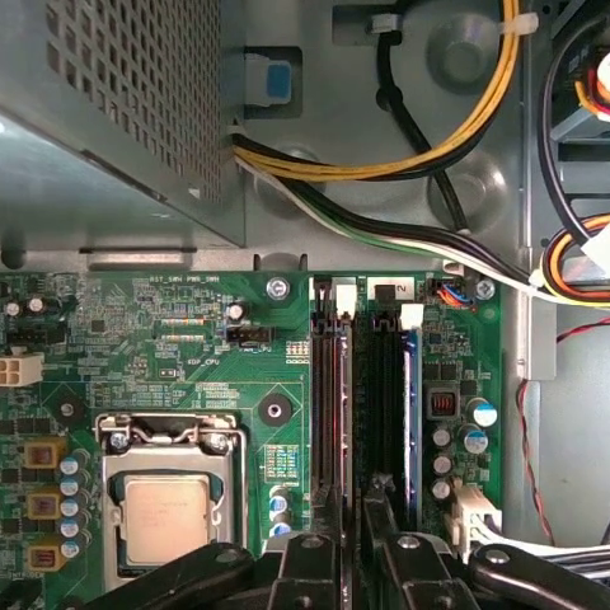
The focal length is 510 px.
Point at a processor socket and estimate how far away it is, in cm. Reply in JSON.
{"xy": [164, 502], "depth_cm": 17.5}
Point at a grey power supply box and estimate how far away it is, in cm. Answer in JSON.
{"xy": [67, 115], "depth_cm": 6.0}
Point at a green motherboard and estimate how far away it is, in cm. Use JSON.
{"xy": [169, 319], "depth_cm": 18.0}
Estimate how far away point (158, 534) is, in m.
0.176
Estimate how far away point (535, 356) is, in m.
0.182
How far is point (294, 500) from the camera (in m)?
0.180
